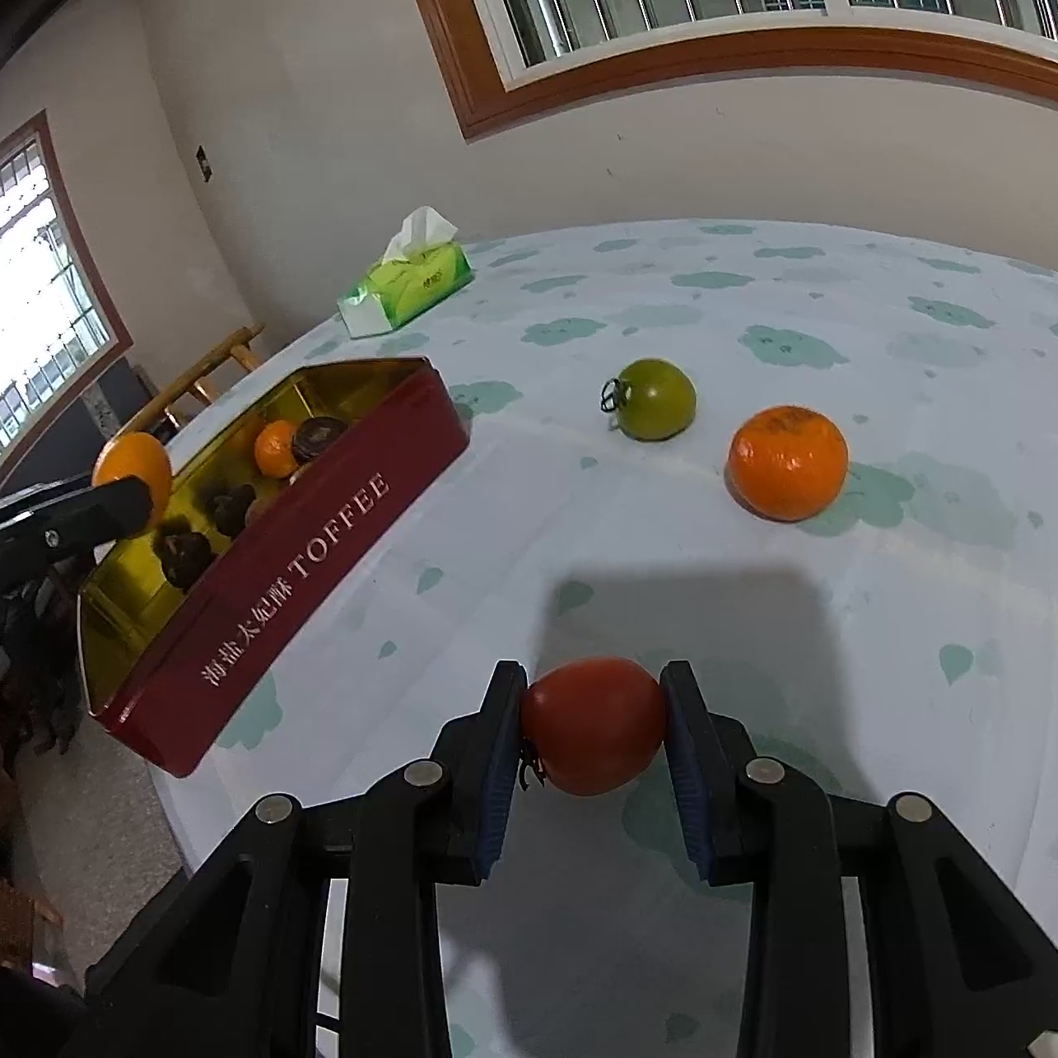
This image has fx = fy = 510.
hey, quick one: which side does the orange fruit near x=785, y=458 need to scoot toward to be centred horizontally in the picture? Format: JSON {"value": "left"}
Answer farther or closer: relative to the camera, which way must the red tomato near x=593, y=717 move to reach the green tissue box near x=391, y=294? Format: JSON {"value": "farther"}
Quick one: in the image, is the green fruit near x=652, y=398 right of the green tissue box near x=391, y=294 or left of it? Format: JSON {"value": "right"}
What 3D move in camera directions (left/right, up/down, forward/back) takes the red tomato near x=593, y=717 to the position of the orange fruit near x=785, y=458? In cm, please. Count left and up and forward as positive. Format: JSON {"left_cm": -6.2, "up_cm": 6.4, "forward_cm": 5.2}
